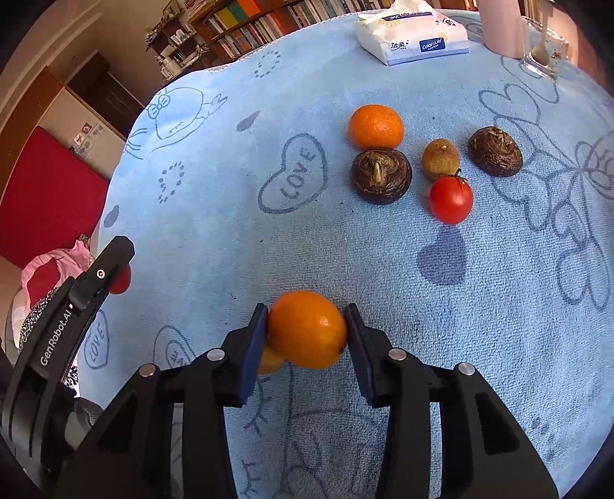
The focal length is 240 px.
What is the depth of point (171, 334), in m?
0.18
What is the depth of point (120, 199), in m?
0.25
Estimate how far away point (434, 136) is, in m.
0.14
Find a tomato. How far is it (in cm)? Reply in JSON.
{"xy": [451, 196], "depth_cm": 10.4}
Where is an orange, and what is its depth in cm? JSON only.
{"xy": [307, 331], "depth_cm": 10.0}
